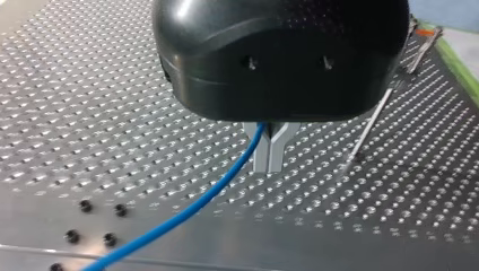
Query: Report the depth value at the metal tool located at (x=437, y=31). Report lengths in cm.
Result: 31.6 cm
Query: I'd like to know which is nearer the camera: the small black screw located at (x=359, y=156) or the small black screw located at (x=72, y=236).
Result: the small black screw located at (x=72, y=236)
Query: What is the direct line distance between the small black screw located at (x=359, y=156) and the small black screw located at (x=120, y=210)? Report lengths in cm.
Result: 28.2 cm
